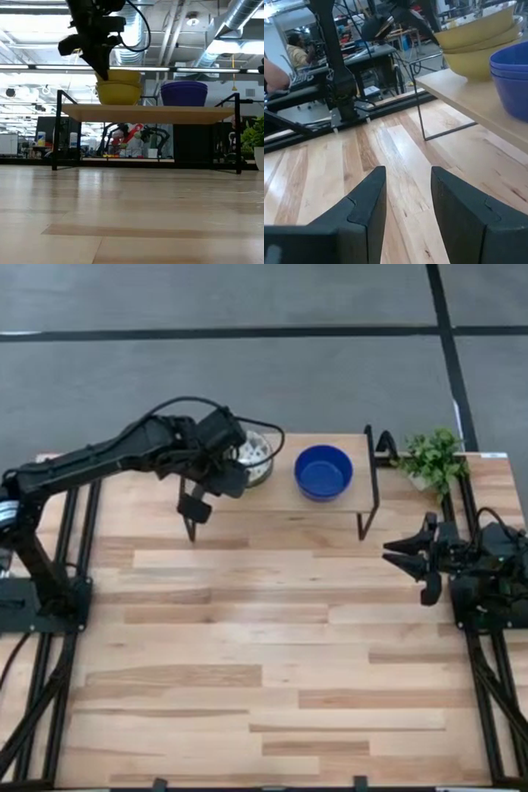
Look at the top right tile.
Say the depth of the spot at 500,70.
21.6 centimetres
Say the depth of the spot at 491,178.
39.8 centimetres
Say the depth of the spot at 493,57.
25.2 centimetres
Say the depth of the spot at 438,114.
70.2 centimetres
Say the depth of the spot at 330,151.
64.6 centimetres
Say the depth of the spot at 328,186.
49.2 centimetres
